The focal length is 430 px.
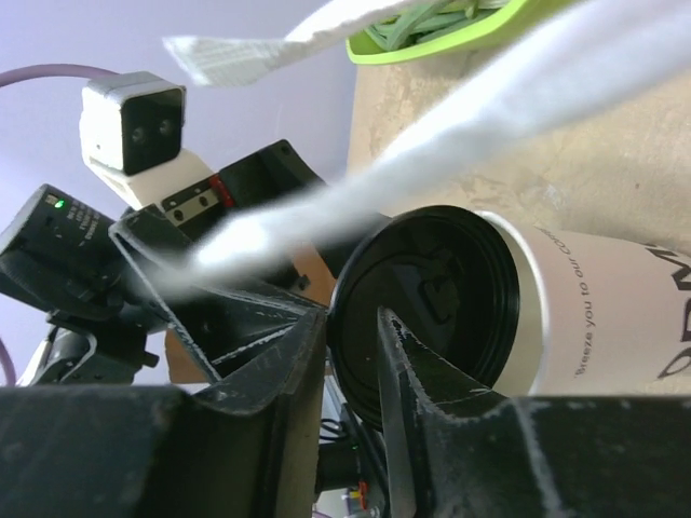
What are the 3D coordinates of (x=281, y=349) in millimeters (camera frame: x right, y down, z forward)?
(-18, 20, 102)

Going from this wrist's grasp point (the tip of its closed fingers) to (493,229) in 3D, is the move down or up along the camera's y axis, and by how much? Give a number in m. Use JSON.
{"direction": "up", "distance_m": 0.032}

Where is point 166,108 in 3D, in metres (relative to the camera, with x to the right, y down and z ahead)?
(-0.097, -0.082, 0.219)

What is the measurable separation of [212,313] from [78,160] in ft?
1.959

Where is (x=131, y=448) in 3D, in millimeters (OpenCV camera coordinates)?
(-17, 14, 31)

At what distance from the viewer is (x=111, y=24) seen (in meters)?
0.602

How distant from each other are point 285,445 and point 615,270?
0.147m

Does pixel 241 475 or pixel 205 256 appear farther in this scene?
pixel 205 256

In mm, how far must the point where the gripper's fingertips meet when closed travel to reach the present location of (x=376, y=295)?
15

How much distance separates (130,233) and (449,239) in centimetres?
13.3

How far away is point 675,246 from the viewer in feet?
0.666

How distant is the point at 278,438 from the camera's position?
6.7cm

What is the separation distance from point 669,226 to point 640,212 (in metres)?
0.018

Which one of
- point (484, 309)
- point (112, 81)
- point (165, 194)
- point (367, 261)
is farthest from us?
point (165, 194)

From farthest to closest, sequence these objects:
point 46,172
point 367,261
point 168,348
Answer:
point 46,172 → point 168,348 → point 367,261

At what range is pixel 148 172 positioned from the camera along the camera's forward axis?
228mm

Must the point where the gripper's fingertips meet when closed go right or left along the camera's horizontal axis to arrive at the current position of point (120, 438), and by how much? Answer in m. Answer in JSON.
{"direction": "left", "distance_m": 0.016}

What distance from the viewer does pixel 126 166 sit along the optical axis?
0.704 ft

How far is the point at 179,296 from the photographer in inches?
7.65

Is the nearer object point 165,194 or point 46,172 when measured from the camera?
point 165,194

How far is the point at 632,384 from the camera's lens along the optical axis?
0.587ft

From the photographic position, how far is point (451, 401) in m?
0.070

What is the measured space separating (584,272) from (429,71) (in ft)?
1.172

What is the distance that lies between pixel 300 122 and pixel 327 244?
0.495 metres

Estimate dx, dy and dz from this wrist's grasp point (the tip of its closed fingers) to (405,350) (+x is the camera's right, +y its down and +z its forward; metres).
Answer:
(0.014, 0.002, -0.048)

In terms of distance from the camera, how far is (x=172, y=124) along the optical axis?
0.744 ft

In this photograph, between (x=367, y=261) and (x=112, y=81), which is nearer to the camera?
(x=367, y=261)
